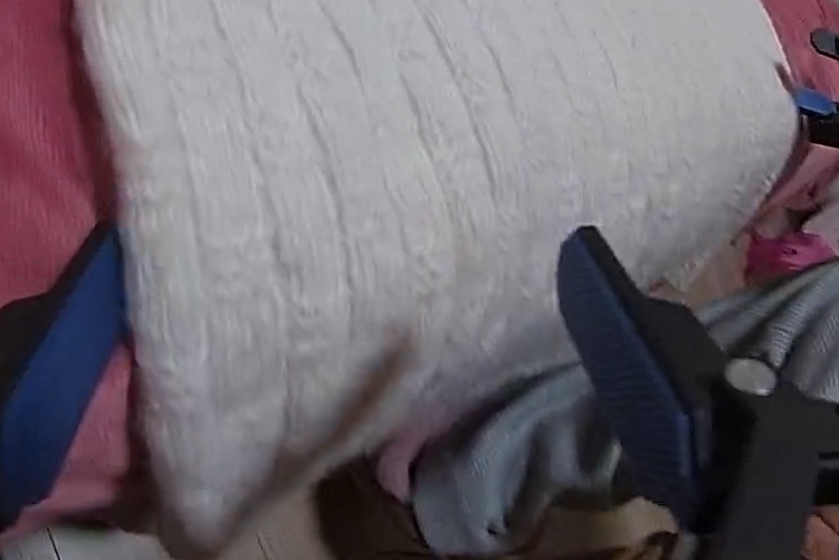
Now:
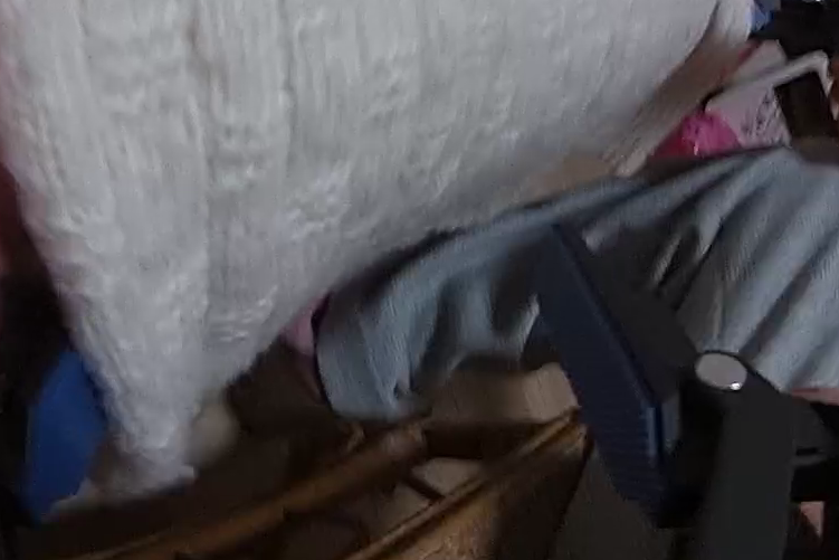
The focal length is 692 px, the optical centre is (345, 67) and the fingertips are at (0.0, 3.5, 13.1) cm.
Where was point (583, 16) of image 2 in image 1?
[614, 189]
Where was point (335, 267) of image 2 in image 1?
[394, 409]
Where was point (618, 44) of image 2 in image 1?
[656, 205]
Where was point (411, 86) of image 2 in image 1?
[448, 271]
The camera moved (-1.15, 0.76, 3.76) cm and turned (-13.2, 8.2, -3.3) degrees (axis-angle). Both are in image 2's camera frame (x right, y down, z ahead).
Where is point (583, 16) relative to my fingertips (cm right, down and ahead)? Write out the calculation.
In image 1: (614, 189)
Lens distortion: too large to triangulate
Depth ≈ 17.8 cm
Right of the camera ≈ 6.4 cm
Down from the camera ≈ -1.4 cm
From the fingertips = (right, down, depth) - fingertips = (6.4, -1.4, 17.8) - (0.0, 3.5, 13.1) = (6.4, -4.9, 4.7) cm
Between the fingers? no
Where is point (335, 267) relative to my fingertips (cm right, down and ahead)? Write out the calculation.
In image 1: (394, 409)
Lens distortion: too large to triangulate
Depth ≈ 12.8 cm
Right of the camera = (x - centre x) × depth / focal length = (335 - 345) × 12.8 / 692 = -0.2 cm
Down from the camera = (y - centre y) × depth / focal length = (267 - 67) × 12.8 / 692 = 3.7 cm
From the fingertips = (right, down, depth) - fingertips = (-0.2, 3.7, 12.8) - (0.0, 3.5, 13.1) = (-0.2, 0.2, -0.3) cm
Between the fingers? yes
